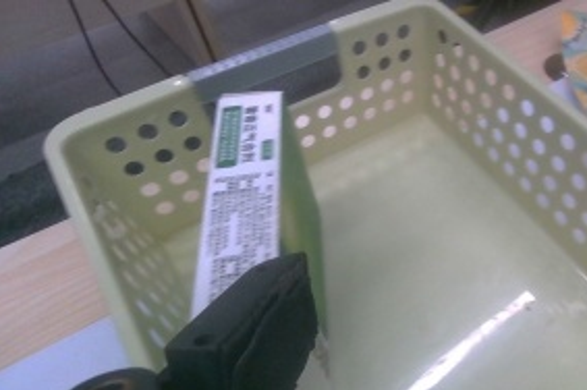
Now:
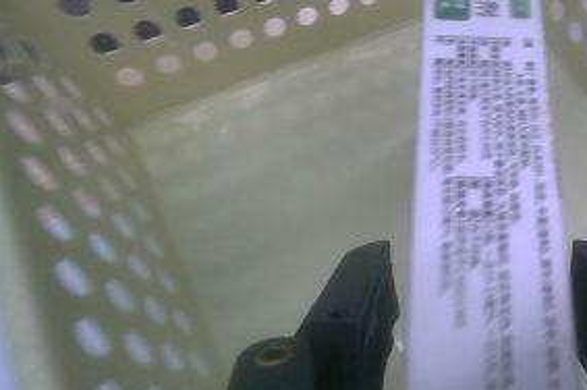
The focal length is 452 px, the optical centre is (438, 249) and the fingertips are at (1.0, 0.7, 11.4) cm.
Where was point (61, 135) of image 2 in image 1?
[133, 254]
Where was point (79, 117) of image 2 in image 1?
[138, 241]
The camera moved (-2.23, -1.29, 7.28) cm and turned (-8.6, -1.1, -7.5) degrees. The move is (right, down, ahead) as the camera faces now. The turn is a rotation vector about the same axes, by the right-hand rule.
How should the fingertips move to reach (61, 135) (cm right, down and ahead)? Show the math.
Same point in image 1: (133, 254)
Lens distortion: small
Without the rotation = (133, 254) rotated by (8.6, 1.1, 7.5) degrees = (147, 147)
Parallax in x = 147 - 61 = 86 px
Pixels from centre = 147 - 438 = -291 px
Depth = (focal length * move right - pixels from centre * move ahead) / parallax = (452 * (-2.23) - (-291) * 7.28) / 86 = (-1007.96 - (-2118.48)) / 86 = 1110.52 / 86 = 12.9 cm
Right of the camera = (x - centre x) * depth / focal length = (61 - 438) * 12.9 / 452 = -10.8 cm
Down from the camera = (y - centre y) * depth / focal length = (135 - 249) * 12.9 / 452 = -3.3 cm
From the fingertips = (right, down, depth) - fingertips = (-10.8, -3.3, 12.9) - (1.0, 0.7, 11.4) = (-11.8, -4.0, 1.5) cm
If I closed now, would that point be between the fingertips? no
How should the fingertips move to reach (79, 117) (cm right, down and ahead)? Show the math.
Same point in image 1: (138, 241)
Lens distortion: small
Without the rotation = (138, 241) rotated by (8.6, 1.1, 7.5) degrees = (152, 134)
Parallax in x = 152 - 79 = 73 px
Pixels from centre = 152 - 438 = -286 px
Depth = (focal length * move right - pixels from centre * move ahead) / parallax = (452 * (-2.23) - (-286) * 7.28) / 73 = (-1007.96 - (-2082.08)) / 73 = 1074.12 / 73 = 14.7 cm
Right of the camera ≈ -11.8 cm
Down from the camera ≈ -4.4 cm
From the fingertips = (right, down, depth) - fingertips = (-11.8, -4.4, 14.7) - (1.0, 0.7, 11.4) = (-12.8, -5.1, 3.3) cm
If I closed now, would that point be between the fingertips? no
